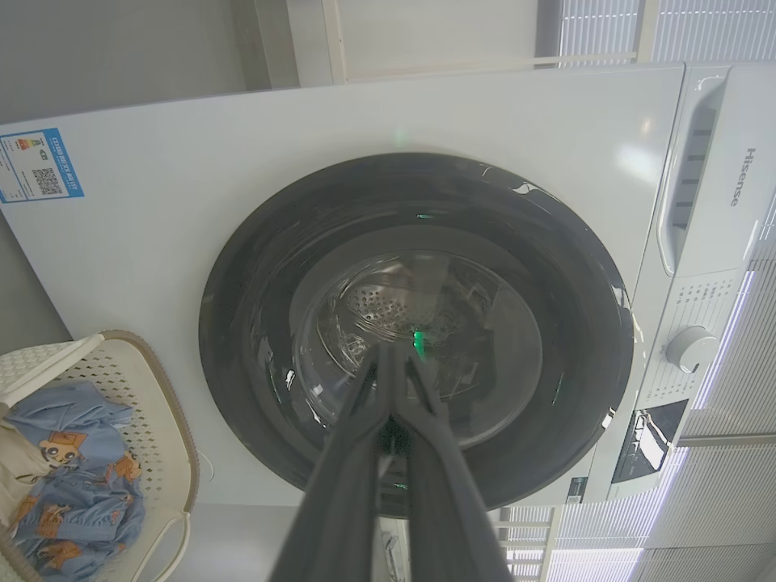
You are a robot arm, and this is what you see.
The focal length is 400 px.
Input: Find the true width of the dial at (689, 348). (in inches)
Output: 2.0 in
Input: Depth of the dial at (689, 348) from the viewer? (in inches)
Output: 17.8 in
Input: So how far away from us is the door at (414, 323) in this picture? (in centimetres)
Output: 50.1 cm
